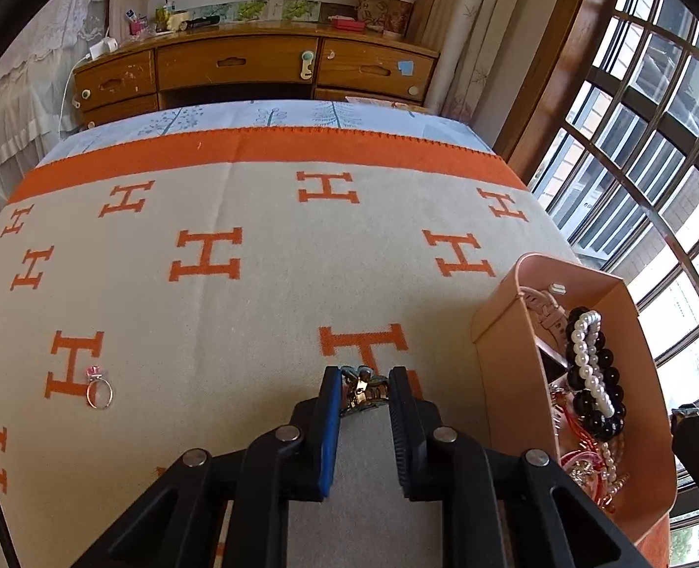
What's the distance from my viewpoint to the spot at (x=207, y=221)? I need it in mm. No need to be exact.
193 millimetres
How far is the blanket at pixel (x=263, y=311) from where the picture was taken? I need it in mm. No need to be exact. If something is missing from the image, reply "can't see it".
158 millimetres
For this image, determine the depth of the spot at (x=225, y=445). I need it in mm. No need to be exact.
113 millimetres
